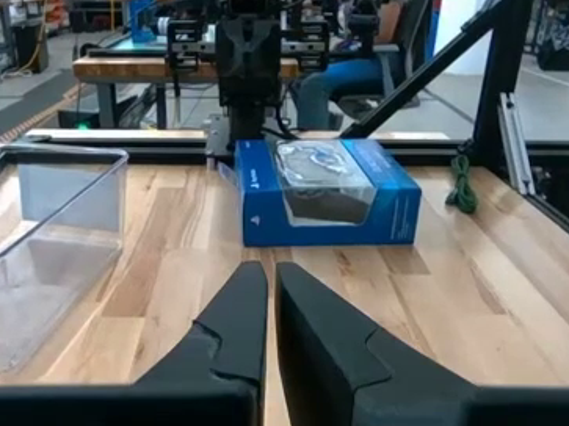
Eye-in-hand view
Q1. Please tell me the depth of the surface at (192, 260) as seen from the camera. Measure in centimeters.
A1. The surface at (192, 260) sits about 49.5 cm away.

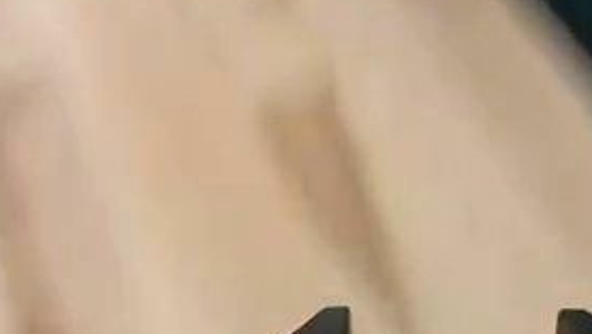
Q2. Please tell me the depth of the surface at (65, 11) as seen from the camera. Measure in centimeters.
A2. The surface at (65, 11) sits about 29.8 cm away.

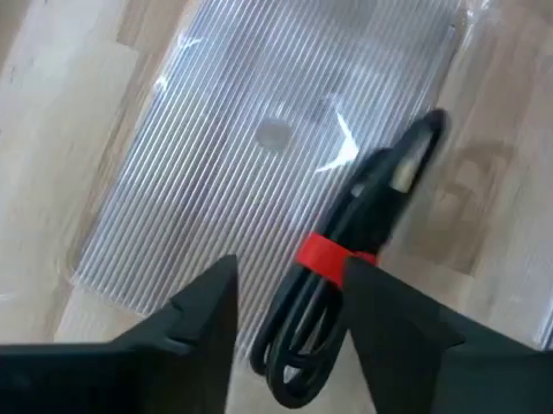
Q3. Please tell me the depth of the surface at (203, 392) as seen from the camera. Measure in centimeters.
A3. The surface at (203, 392) sits about 6.5 cm away.

